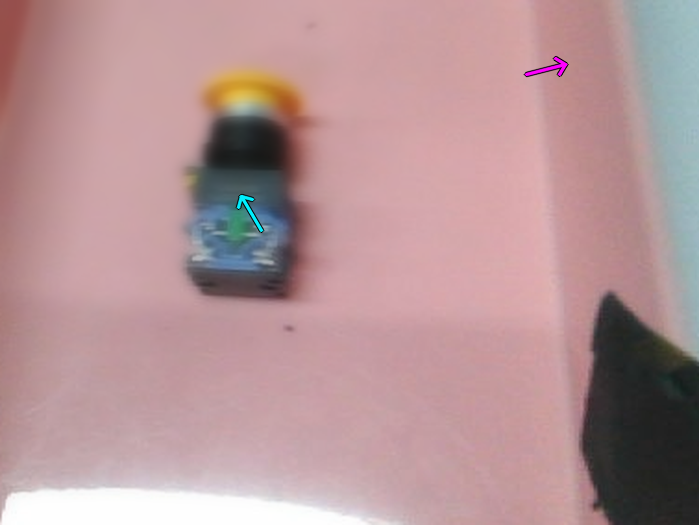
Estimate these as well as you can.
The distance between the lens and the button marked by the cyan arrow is 320 mm.
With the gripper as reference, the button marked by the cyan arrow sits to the left.
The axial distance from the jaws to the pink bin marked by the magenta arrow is 209 mm.
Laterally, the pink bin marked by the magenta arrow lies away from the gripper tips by 100 mm to the right.
